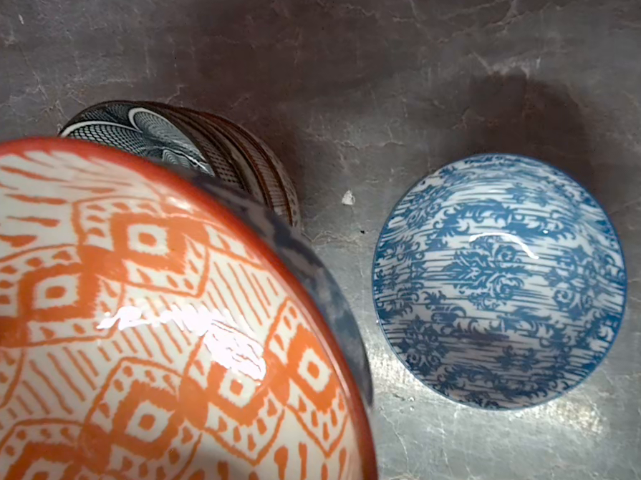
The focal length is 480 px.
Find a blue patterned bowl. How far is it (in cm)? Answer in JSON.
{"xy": [501, 277], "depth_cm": 27.7}
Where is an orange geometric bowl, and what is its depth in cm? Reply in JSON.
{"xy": [157, 425], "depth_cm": 15.0}
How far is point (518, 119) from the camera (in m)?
0.27
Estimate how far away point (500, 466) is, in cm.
31.1
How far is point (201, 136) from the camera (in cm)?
21.0
